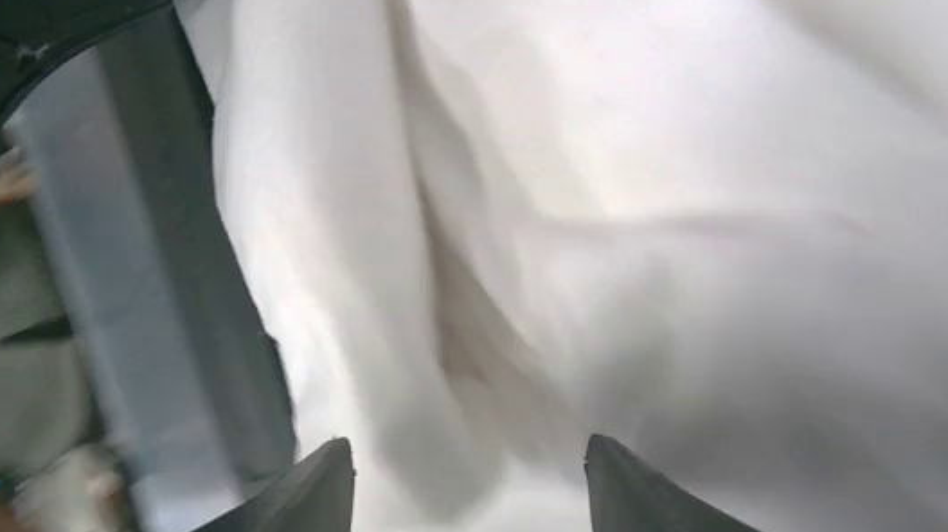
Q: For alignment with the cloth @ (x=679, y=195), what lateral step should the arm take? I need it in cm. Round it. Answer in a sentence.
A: The side offset from the fingertips to the cloth @ (x=679, y=195) works out to 4 centimeters to the right.
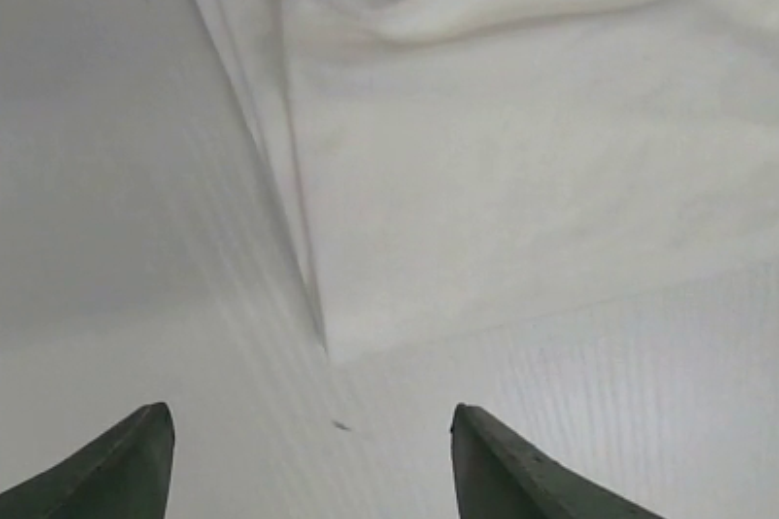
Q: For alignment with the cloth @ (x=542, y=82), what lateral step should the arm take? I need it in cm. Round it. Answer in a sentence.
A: The side offset from the fingertips to the cloth works out to 6 centimeters to the right.
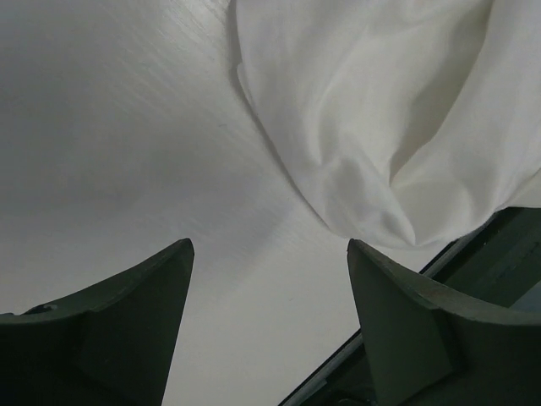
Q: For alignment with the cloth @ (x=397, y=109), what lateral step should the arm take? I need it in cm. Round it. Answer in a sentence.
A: The side offset from the fingertips to the cloth @ (x=397, y=109) works out to 7 centimeters to the right.
